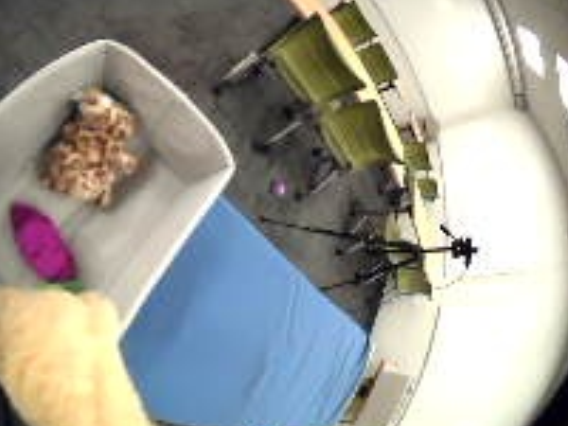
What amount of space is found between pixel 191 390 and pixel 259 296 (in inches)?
8.74

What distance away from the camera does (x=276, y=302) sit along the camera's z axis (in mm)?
434

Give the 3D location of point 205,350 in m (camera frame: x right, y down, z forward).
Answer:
(-0.123, 0.247, 0.321)

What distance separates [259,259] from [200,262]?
0.12 m

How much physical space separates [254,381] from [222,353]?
11.3 cm

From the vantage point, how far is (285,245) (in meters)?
1.37

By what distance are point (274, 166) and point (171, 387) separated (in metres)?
1.30

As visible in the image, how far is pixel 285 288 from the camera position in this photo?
1.485ft

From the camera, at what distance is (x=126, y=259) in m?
0.22

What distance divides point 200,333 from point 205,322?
2.3 cm

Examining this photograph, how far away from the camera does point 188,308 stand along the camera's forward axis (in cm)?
31.5

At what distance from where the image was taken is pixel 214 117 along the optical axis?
1.11m

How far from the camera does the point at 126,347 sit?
0.23 m

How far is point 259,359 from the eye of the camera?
1.282 ft

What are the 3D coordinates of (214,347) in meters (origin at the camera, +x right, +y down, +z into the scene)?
(-0.111, 0.245, 0.332)

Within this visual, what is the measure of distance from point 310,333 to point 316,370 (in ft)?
0.40

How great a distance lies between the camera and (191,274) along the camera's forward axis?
32.8 centimetres

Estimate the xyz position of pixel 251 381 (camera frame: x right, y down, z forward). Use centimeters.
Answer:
(-4.5, 34.9, 37.0)
